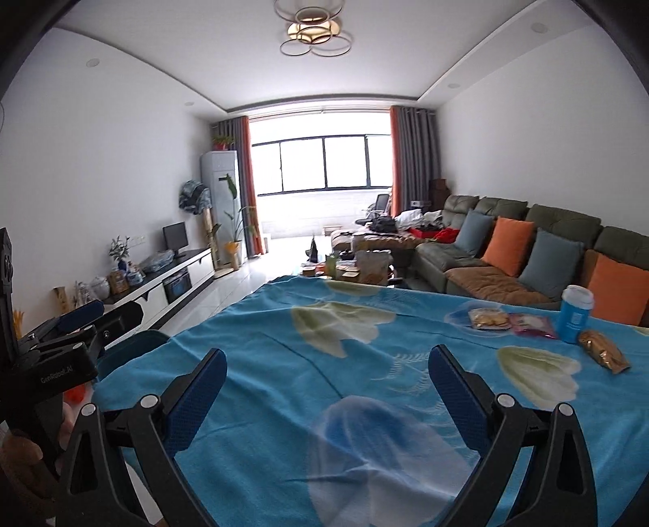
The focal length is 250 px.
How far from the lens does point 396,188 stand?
3461 mm

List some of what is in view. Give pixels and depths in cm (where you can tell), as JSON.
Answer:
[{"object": "pink wrapper", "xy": [529, 324], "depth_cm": 28.2}, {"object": "table", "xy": [252, 365], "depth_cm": 27.2}, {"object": "white lid", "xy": [578, 296]}, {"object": "clear snack packet", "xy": [489, 319]}, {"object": "brown crinkled packet", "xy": [602, 351]}]

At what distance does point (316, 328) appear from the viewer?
339 mm

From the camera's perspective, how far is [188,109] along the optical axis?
2.344 meters

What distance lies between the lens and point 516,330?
282 mm

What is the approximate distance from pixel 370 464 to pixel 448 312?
28.0 cm

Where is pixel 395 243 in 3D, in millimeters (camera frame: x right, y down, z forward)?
(665, -359, 2325)

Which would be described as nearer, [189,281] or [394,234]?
[189,281]

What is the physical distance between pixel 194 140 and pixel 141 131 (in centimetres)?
117.9

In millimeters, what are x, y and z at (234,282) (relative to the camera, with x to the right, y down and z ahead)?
(-1086, 15, 2811)

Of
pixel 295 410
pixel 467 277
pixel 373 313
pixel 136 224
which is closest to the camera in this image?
pixel 295 410

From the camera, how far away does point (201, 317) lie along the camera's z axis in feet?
6.511

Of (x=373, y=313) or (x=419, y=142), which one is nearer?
(x=373, y=313)

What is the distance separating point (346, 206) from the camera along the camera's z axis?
15.794 feet

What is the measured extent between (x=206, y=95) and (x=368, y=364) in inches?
136.63

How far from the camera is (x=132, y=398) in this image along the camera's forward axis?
195 mm

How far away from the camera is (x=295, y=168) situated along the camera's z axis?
4531 mm

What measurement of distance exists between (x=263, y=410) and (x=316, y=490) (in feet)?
0.315
